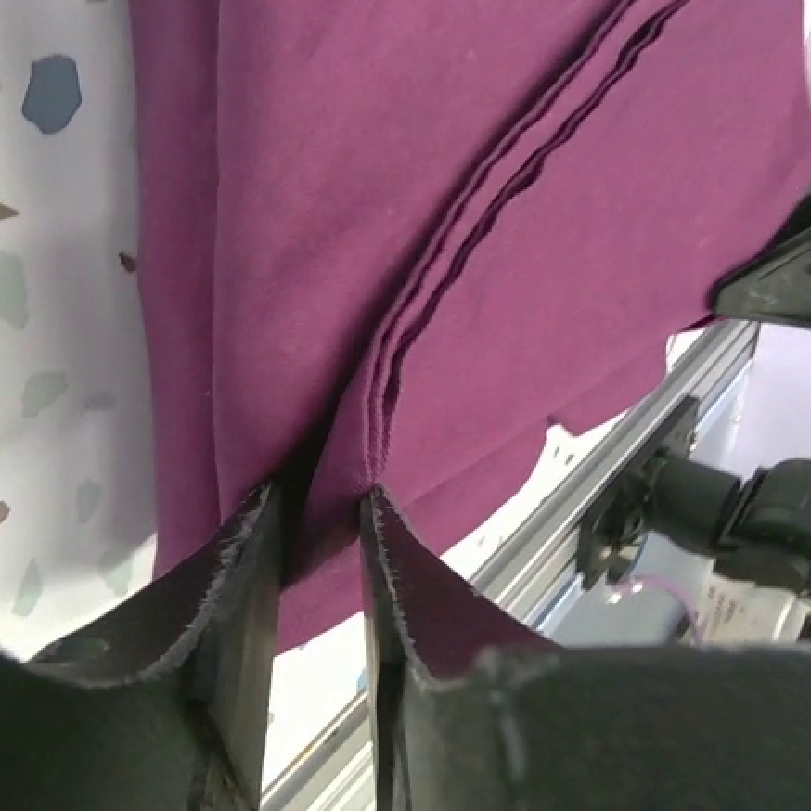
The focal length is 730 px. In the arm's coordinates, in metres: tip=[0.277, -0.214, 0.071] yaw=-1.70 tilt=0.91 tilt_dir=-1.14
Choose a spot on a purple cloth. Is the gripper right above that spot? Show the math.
Purple cloth: at (455, 162)
Spot straight below the gripper: (322, 490)
Error right in the picture ≈ 0.052 m
Error up in the picture ≈ 0.060 m
Picture right, in the arm's axes = (cos(yaw), sin(yaw)) = (cos(-1.70), sin(-1.70)) = (-0.129, -0.992)
Picture up, in the arm's axes = (-sin(yaw), cos(yaw)) = (0.992, -0.129)
Move = error right * picture right + error up * picture up = 0.052 * (-0.129, -0.992) + 0.060 * (0.992, -0.129) = (0.053, -0.059) m
New position = tip + move = (0.277, -0.214) + (0.053, -0.059) = (0.330, -0.273) m
Distance to move = sqrt(0.053^2 + (-0.059)^2) = 0.079 m
Lined up (within 0.02 m)? 0.079 >= 0.02, so no
